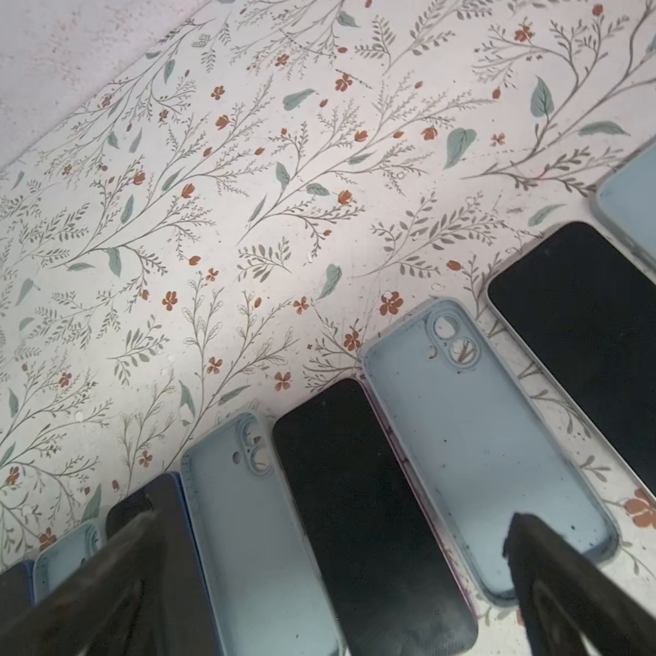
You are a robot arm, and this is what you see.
> Lateral offset, tool tip to the light blue phone case at pixel x=274, y=616 (metres)? Return JSON. Use signs: + is right.
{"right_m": -0.036}
> Check whether the soft-looking pale blue phone case at pixel x=489, y=463 lies right of the TCP. Return JSON.
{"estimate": true}
> How much approach distance remains between the fingertips and the light blue phone case at pixel x=274, y=616 (metres)? Return JSON.
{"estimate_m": 0.066}
